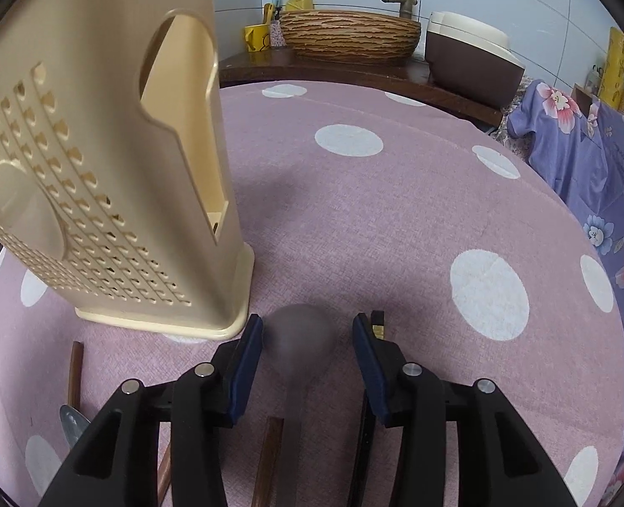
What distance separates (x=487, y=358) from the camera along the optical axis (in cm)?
11.2

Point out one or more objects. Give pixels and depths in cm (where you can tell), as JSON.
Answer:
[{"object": "metal spoon", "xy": [71, 421]}, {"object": "table", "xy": [392, 219], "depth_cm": 17.3}, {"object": "grey spoon", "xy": [302, 337], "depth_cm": 12.3}]

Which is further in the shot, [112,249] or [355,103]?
[355,103]

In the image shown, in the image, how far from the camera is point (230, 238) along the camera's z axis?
11.4 cm

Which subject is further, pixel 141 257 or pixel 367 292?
pixel 367 292

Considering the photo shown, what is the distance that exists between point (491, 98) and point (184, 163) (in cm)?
59.5

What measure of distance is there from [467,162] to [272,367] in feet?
0.872

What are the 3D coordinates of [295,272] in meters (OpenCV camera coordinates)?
(-0.009, 0.011, 0.147)

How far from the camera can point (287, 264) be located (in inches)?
5.92

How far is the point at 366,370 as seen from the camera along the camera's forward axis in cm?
8.9

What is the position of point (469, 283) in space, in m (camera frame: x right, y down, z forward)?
(0.100, 0.019, 0.142)

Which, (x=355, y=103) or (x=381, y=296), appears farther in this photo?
(x=355, y=103)

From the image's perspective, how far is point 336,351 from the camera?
120mm

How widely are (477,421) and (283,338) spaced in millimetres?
95

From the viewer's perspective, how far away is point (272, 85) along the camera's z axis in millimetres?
365

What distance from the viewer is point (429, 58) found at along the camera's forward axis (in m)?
0.388

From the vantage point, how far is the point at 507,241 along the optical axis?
16.4 centimetres

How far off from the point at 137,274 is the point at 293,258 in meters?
0.092
